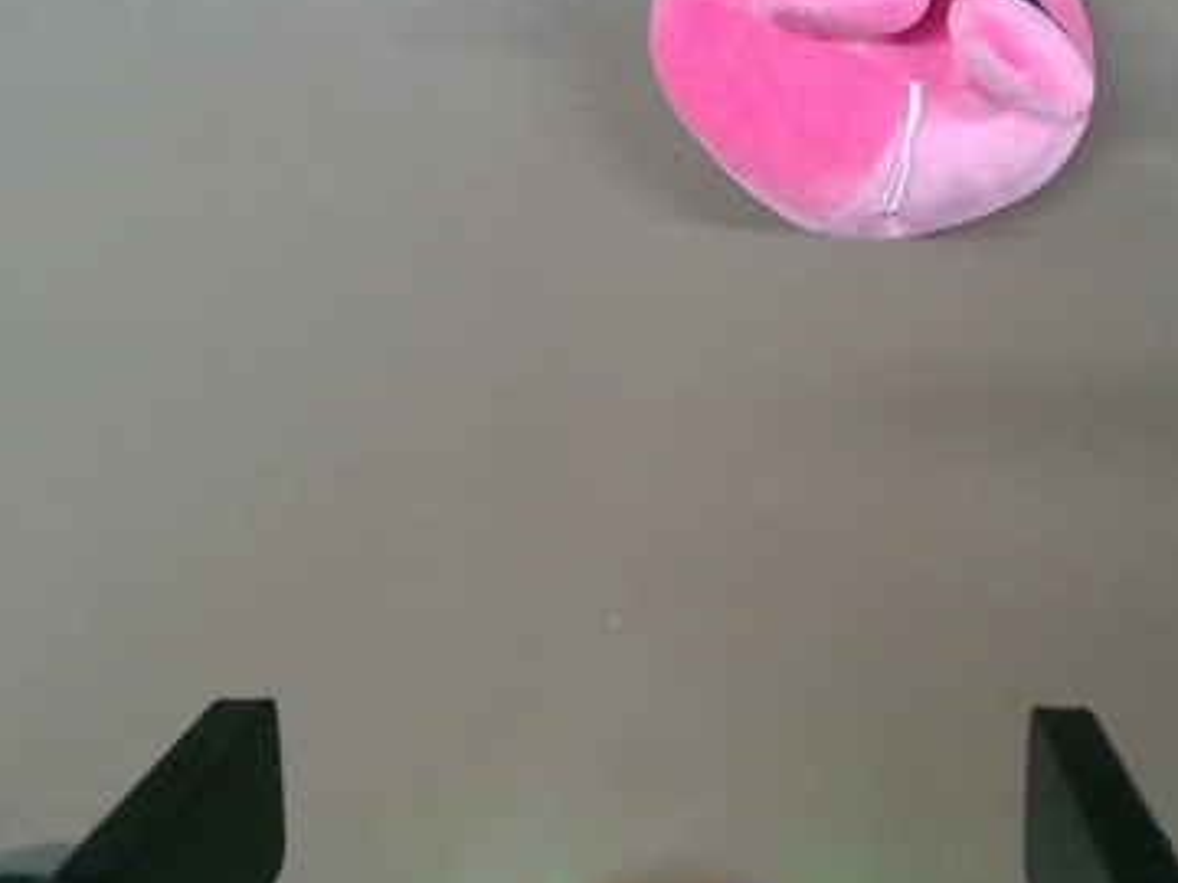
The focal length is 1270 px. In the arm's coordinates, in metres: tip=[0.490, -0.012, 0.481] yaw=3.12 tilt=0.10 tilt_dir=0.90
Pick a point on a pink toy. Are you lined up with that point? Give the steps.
Pink toy: at (872, 53)
Spot straight below the gripper: (771, 276)
Error right in the picture ≈ 0.043 m
Error up in the picture ≈ 0.102 m
Picture right, in the arm's axes = (cos(yaw), sin(yaw)) = (cos(3.12), sin(3.12)) = (-1.000, 0.022)
Picture up, in the arm's axes = (-sin(yaw), cos(yaw)) = (-0.022, -1.000)
Move = error right × picture right + error up × picture up = 0.043 × (-1.000, 0.022) + 0.102 × (-0.022, -1.000) = (-0.045, -0.101) m
Goal = tip + move = (0.490, -0.012) + (-0.045, -0.101) = (0.445, -0.113) m
Length of the move = √((-0.045)² + (-0.101)²) = 0.111 m
Lined up (within 0.02 m)? 0.111 ≥ 0.02, so no
